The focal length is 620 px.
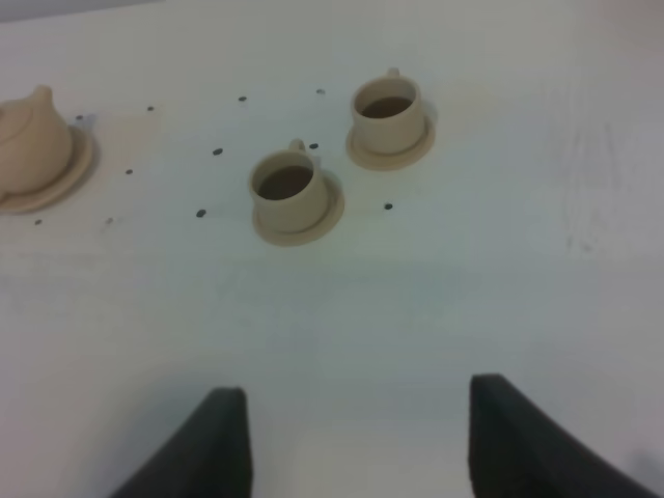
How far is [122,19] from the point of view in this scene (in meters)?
0.736

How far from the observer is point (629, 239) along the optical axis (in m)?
0.397

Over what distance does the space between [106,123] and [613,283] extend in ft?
1.547

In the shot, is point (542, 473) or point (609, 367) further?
point (609, 367)

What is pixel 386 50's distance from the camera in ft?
1.904

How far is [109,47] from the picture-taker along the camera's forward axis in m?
0.701

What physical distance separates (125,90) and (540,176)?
420 mm

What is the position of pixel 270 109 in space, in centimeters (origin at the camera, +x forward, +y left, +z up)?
(56.6, 5.4, 13.0)

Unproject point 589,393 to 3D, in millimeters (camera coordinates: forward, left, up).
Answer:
(342, -141, -76)

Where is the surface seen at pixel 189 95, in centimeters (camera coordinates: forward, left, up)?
(60.7, 13.6, 15.2)

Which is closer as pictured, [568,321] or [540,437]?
[540,437]

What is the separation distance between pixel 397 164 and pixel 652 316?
0.680 ft

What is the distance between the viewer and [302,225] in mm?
453

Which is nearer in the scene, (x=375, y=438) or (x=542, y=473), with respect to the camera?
(x=542, y=473)

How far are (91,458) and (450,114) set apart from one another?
36.1 centimetres

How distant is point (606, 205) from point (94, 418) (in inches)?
14.22

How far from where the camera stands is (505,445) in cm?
9.5

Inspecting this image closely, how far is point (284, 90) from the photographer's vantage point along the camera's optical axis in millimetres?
579

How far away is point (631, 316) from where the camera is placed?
0.365 meters

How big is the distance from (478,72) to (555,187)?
0.146m

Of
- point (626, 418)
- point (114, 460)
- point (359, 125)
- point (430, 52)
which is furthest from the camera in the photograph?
point (430, 52)

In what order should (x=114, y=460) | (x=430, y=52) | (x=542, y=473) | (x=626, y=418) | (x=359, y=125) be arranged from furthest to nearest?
(x=430, y=52), (x=359, y=125), (x=114, y=460), (x=626, y=418), (x=542, y=473)

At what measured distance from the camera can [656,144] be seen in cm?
43.9
